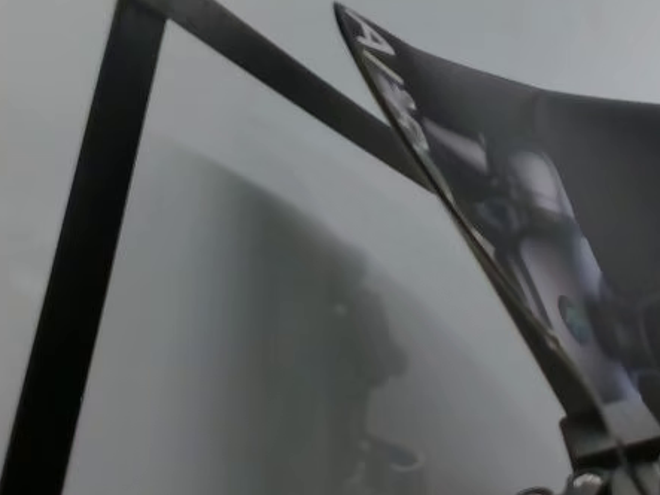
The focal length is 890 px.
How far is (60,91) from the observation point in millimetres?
232

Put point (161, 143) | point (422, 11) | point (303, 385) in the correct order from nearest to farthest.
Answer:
point (161, 143) < point (303, 385) < point (422, 11)

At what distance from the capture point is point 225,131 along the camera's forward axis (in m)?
0.272

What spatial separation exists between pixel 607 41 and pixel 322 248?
0.892 feet

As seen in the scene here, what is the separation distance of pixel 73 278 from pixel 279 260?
7.1 cm

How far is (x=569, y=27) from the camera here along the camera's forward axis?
454 millimetres

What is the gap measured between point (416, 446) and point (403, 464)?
10mm

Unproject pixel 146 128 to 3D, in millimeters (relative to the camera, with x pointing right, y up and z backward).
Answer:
(-50, 32, -251)

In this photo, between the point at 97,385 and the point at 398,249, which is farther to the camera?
the point at 398,249

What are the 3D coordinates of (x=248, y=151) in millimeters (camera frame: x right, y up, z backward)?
(-25, 29, -278)

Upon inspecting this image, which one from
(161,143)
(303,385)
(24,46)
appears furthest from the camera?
(303,385)

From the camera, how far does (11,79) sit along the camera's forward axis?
223 millimetres

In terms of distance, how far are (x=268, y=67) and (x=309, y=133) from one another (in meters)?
0.025

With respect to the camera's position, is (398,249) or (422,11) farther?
(422,11)

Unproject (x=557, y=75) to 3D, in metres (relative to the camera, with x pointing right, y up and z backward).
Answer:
(0.113, 0.085, -0.438)

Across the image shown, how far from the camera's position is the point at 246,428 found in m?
0.260

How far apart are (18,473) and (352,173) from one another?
152mm

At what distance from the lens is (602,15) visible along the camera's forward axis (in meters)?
0.489

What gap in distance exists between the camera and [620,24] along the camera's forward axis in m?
0.507

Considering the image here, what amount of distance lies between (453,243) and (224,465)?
0.476 feet

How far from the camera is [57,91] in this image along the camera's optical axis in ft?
0.760

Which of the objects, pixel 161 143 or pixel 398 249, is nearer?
pixel 161 143

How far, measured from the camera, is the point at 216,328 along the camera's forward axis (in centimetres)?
25.8
